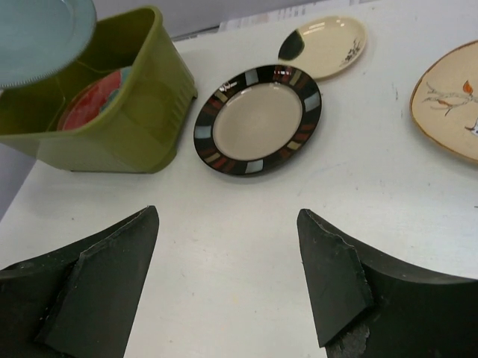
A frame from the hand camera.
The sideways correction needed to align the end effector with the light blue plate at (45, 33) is 10.0in left.
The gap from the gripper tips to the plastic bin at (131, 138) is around 14.1in.
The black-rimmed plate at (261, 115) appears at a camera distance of 19.5in.
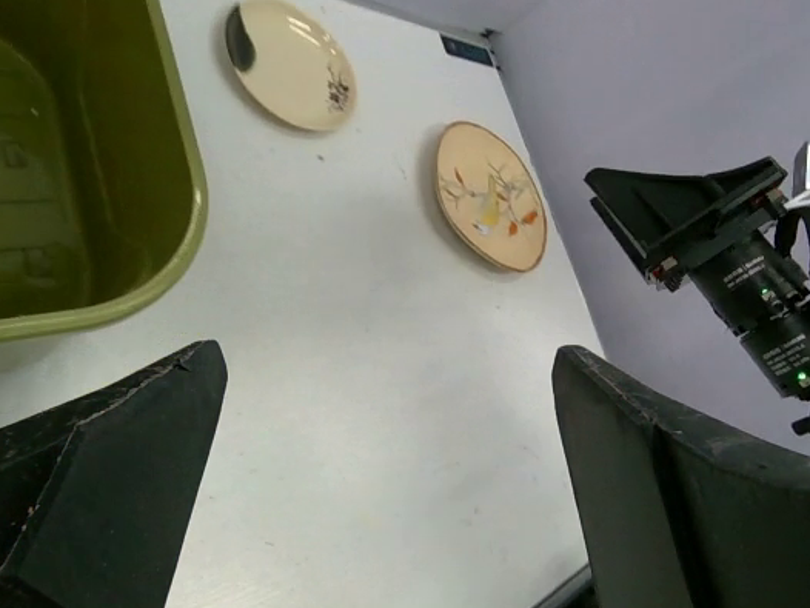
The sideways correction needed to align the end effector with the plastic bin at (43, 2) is 8.9in left.
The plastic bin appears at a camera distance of 14.8in.
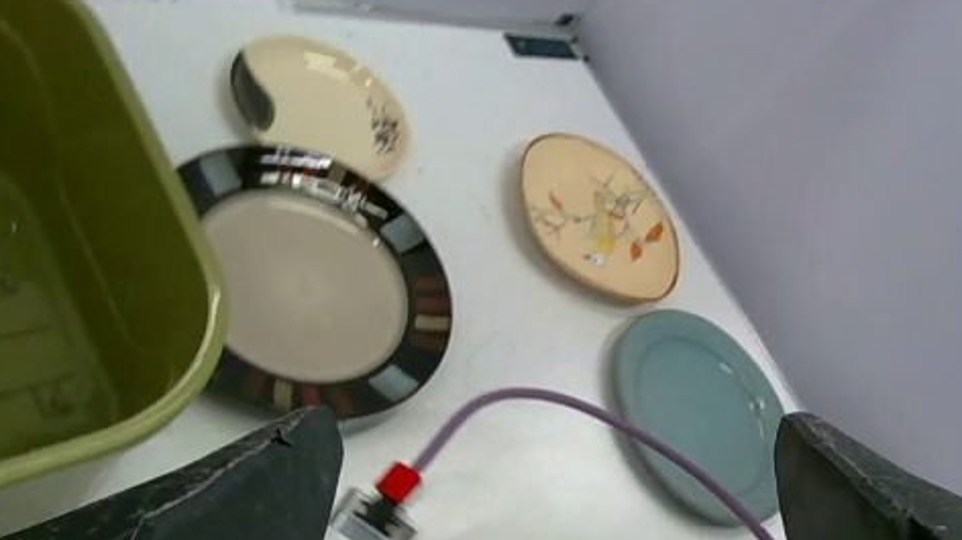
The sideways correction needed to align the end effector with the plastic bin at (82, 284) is 11.0in left.
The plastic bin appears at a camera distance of 17.6in.
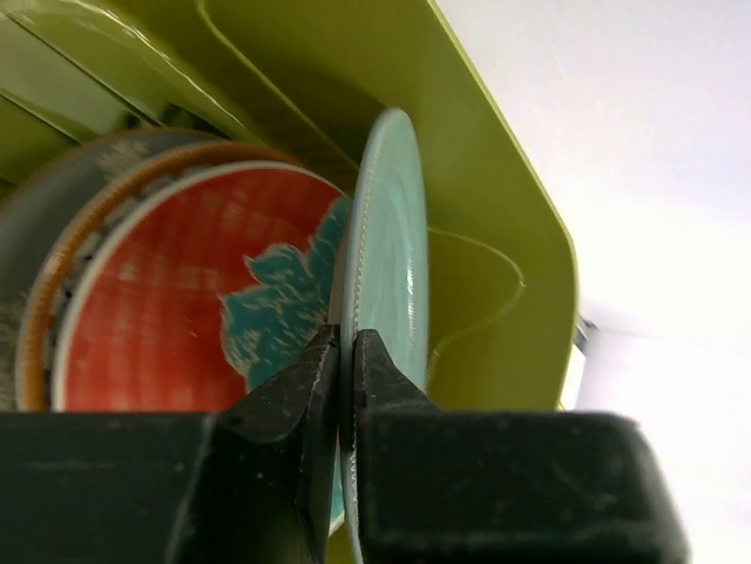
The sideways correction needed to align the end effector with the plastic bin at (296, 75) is 1.3in left.
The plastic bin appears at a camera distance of 9.3in.
